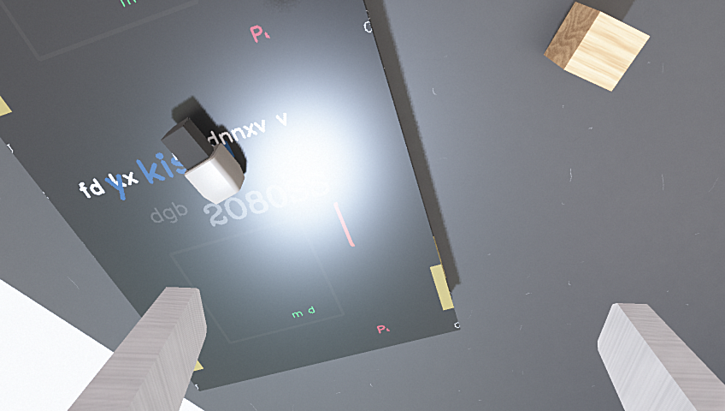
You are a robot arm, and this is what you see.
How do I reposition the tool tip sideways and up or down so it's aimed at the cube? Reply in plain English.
The move is 8.3 centimetres to the right and 3.7 centimetres up.

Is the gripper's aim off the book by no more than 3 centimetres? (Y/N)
N.

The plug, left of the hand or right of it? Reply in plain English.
For the plug, it's left.

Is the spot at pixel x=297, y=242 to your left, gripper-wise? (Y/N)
Y.

